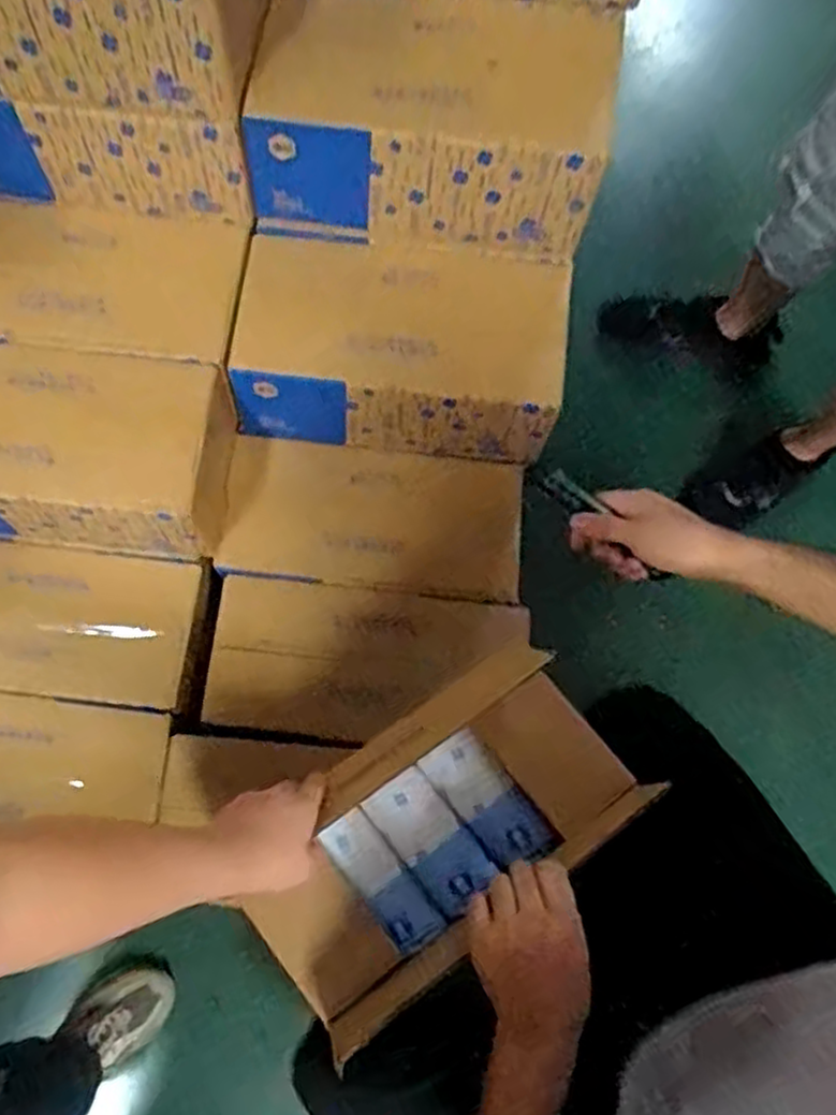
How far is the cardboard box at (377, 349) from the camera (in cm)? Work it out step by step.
Edge pixels: (232, 332), (565, 364)
Physical size ~ 34.7 cm
Size in pixels = sqrt((565 - 232)**2 + (364 - 332)**2) = 335 px
Focal length ~ 780 px
Depth = focal length * physical size / size in pixels = 780 * 34.7 / 335 = 80.8 cm
